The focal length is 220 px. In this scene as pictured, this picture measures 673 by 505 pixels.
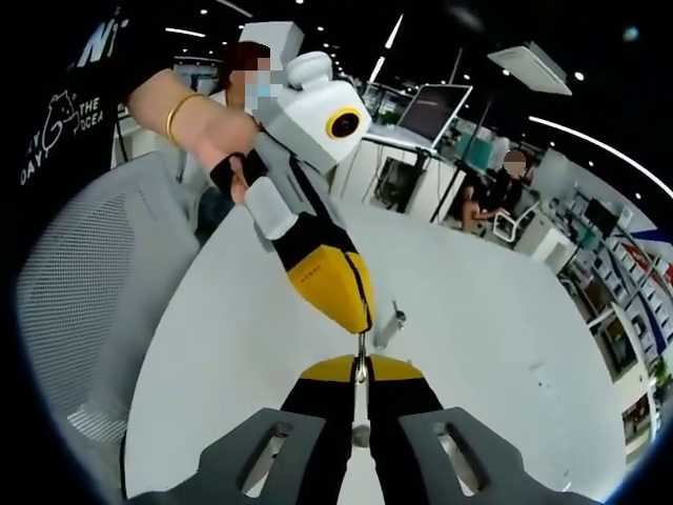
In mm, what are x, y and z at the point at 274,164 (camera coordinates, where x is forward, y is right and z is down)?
(116, -43, -54)

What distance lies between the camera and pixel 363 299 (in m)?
0.127

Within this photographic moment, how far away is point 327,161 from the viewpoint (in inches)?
6.69

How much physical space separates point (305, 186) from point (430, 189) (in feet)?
6.826

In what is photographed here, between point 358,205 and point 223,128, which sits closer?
point 223,128

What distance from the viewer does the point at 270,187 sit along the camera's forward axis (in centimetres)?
10.4

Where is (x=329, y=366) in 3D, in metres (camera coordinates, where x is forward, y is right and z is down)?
(0.094, -0.010, 0.050)

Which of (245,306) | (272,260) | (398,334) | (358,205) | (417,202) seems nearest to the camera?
(245,306)

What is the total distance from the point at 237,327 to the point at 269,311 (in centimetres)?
4.6

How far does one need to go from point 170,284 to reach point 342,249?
27.4cm

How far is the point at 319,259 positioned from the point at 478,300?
0.402 metres

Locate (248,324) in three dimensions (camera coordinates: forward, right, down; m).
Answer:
(0.232, -0.118, 0.078)

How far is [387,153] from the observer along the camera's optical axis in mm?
1769

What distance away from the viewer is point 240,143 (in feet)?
0.415

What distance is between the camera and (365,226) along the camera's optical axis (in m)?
0.472

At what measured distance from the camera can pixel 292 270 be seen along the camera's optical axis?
0.107 meters

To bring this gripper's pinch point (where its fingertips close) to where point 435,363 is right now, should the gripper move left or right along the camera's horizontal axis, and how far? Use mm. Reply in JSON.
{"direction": "right", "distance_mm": 109}

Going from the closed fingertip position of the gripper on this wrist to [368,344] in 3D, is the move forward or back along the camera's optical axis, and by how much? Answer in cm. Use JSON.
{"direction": "forward", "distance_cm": 13.3}

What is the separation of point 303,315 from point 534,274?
791 millimetres

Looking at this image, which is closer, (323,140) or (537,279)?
(323,140)

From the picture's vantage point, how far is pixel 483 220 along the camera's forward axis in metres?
2.017

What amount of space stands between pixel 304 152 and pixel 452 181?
1823 millimetres

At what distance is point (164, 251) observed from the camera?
0.788 feet

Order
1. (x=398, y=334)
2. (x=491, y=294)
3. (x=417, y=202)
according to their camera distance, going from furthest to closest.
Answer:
(x=417, y=202)
(x=491, y=294)
(x=398, y=334)

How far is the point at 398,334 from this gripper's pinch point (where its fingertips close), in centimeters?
17.2

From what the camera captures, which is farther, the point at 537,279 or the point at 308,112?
the point at 537,279

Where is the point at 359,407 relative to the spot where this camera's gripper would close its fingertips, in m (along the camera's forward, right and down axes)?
(0.066, 0.005, 0.092)
